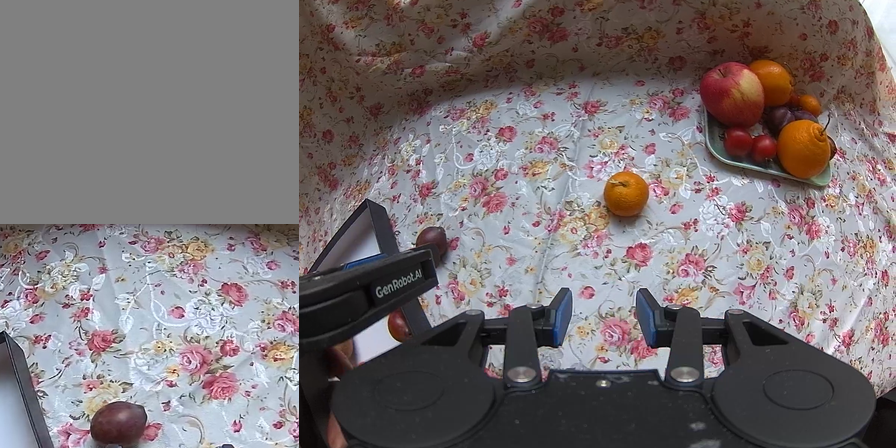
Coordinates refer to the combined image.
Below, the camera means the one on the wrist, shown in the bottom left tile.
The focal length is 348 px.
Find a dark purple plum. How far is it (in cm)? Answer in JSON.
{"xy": [118, 422], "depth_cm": 23.5}
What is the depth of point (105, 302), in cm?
30.4
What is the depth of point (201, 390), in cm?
27.0
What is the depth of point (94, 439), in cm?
24.2
